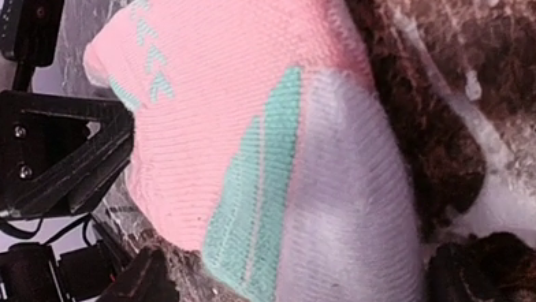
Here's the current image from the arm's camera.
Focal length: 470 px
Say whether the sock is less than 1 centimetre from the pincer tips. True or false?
False
